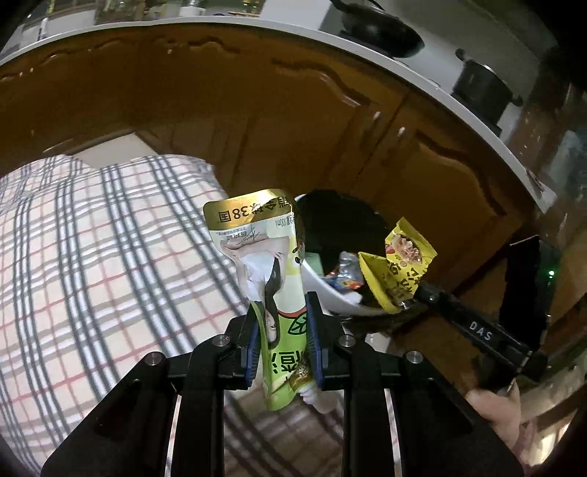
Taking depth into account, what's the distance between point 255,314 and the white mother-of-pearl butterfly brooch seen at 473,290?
not in frame
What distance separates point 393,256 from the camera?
161 millimeters
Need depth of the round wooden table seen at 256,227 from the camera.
not in this picture
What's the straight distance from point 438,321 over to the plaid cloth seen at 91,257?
914 millimeters
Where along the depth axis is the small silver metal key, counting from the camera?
not in frame
